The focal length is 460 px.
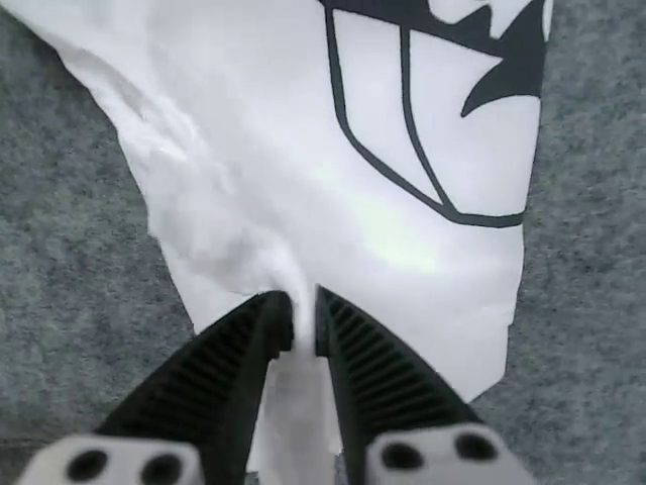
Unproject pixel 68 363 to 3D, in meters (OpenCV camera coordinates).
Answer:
(-0.107, 0.054, 0.198)

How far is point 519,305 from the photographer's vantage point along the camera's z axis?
17.0 cm

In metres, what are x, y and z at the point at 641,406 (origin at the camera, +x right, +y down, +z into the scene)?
(0.134, 0.070, 0.189)

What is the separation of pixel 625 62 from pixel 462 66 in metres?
0.05

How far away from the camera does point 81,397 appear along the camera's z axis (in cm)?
20.7

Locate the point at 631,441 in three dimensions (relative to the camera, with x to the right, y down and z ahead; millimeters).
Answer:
(137, 89, 198)

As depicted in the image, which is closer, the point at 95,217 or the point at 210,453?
the point at 210,453

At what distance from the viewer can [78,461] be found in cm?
7.1

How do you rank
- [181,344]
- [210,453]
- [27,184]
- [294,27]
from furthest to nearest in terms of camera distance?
[181,344]
[27,184]
[294,27]
[210,453]

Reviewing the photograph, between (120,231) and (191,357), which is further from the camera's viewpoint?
(120,231)

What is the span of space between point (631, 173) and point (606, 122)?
0.02 m

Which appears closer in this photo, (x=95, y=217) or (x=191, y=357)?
(x=191, y=357)

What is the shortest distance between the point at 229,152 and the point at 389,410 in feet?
0.30

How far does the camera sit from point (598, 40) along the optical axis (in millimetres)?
128

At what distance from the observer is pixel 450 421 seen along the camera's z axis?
8.3cm

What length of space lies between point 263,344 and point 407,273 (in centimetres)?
5.9

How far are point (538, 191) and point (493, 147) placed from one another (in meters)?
0.03

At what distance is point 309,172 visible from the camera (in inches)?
5.61

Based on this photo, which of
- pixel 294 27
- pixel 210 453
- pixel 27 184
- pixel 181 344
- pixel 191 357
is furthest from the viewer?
pixel 181 344

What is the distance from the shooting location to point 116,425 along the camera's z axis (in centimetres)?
8.2

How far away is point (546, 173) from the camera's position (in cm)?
14.7

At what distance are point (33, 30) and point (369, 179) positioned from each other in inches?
4.25

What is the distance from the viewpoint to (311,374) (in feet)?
0.48
